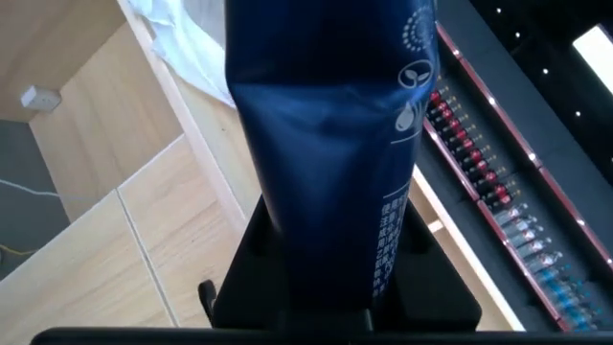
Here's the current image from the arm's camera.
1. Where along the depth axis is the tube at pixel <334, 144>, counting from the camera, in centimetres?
5.3
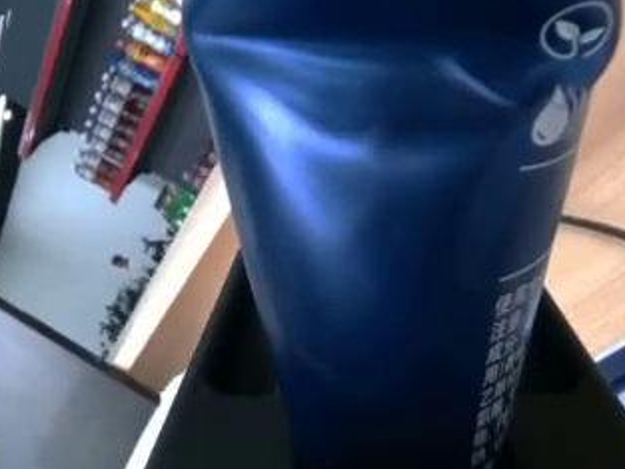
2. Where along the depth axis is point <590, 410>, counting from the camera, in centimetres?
7.9
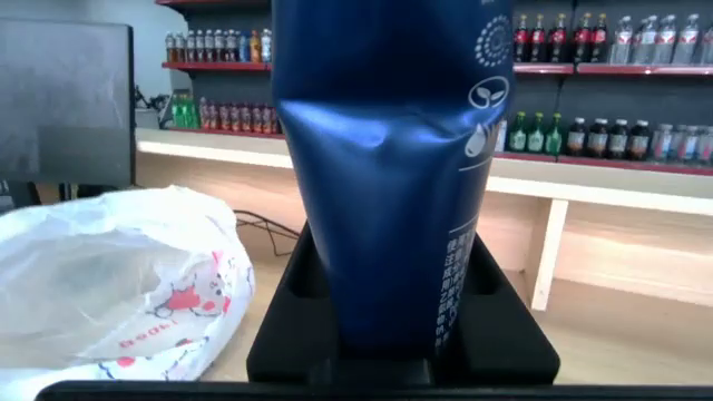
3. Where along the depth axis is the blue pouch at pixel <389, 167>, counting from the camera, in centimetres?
5.5
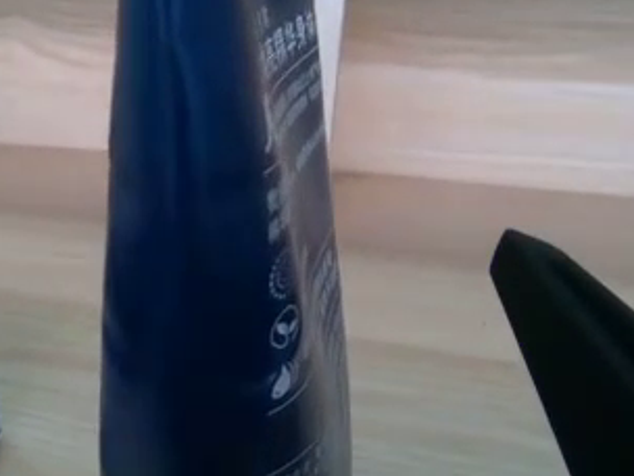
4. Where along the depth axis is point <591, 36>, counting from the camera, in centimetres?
42.5
